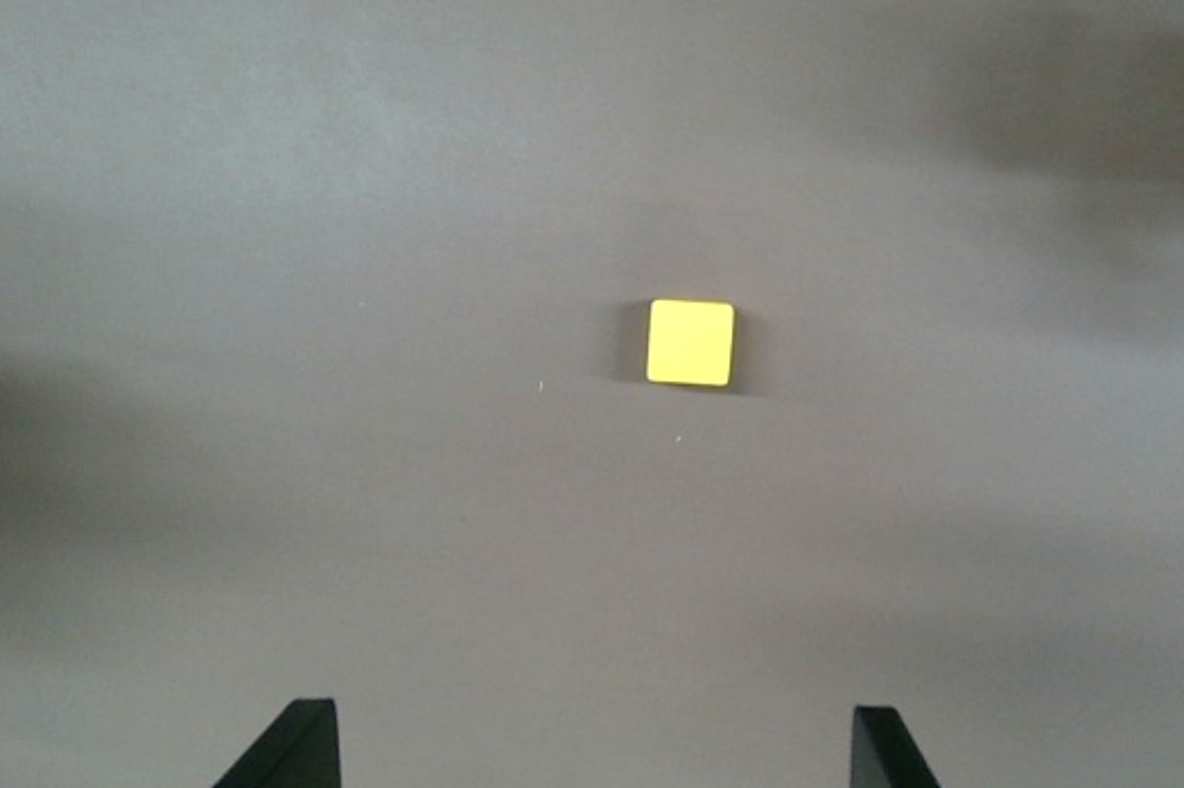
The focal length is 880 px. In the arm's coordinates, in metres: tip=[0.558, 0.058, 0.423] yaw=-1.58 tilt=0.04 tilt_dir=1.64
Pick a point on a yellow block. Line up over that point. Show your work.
Yellow block: at (692, 333)
Spot straight below the gripper: (664, 423)
Error right in the image ~ 0.019 m
Error up in the image ~ 0.061 m
Image right, in the arm's axes = (cos(yaw), sin(yaw)) = (cos(-1.58), sin(-1.58)) = (-0.009, -1.000)
Image up, in the arm's axes = (-sin(yaw), cos(yaw)) = (1.000, -0.009)
Move = error right * image right + error up * image up = 0.019 * (-0.009, -1.000) + 0.061 * (1.000, -0.009) = (0.061, -0.020) m
New position = tip + move = (0.558, 0.058) + (0.061, -0.020) = (0.619, 0.038) m
Length of the move = sqrt(0.061**2 + (-0.020)**2) = 0.064 m
Lined up already (within 0.02 m)? 0.064 >= 0.02, so no
